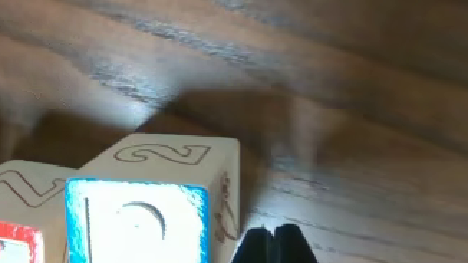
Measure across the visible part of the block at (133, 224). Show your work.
Actual size ≈ 3.7 cm
Edge pixels: (68, 221), (237, 229)
Apparent size = sqrt((237 - 68)^2 + (229 - 221)^2) = 169 px
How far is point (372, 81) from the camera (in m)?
0.109
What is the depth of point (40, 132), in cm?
12.4
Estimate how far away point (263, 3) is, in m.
0.109
